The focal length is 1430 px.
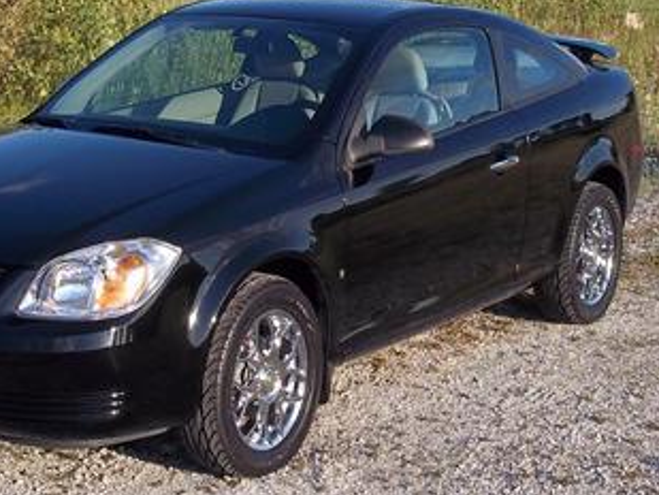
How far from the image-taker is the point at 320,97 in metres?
5.64

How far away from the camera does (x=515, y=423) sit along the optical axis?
578cm

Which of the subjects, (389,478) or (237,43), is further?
(237,43)

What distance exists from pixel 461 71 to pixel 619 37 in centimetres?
1554

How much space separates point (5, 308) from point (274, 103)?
1.61m

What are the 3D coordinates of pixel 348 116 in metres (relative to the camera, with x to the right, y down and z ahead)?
(0.07, -0.51, 5.56)

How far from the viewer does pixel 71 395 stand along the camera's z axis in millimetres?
4568

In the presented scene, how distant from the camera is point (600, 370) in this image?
6.53 meters

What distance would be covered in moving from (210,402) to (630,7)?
24.2m

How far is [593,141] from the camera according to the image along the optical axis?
23.3 feet

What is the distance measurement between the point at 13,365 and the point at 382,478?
1414 millimetres

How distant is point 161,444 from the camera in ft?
17.4

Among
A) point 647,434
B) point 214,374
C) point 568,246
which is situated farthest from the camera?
point 568,246

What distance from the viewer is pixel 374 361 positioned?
654cm

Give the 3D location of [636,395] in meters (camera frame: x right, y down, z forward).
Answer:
(1.30, 0.63, 6.18)

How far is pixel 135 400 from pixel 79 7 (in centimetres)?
933

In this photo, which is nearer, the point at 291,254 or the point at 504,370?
the point at 291,254

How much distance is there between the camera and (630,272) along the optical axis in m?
8.34

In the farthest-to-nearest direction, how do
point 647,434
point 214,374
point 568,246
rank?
1. point 568,246
2. point 647,434
3. point 214,374

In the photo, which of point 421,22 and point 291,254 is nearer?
point 291,254

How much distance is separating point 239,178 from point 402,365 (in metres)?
1.69

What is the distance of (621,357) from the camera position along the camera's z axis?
674 centimetres

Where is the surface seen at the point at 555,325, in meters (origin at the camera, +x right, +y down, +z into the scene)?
(1.13, 0.39, 7.24)
